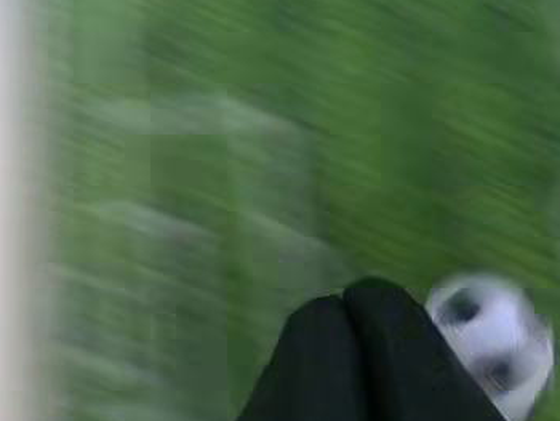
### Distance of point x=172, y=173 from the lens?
12.6 cm

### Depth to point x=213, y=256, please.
11.9 cm

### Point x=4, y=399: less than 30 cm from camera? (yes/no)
yes

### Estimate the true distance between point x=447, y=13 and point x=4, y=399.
12.0 cm

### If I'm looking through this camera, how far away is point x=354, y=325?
7.9 cm

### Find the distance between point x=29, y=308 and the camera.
11.4 cm

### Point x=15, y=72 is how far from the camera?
13.4 cm

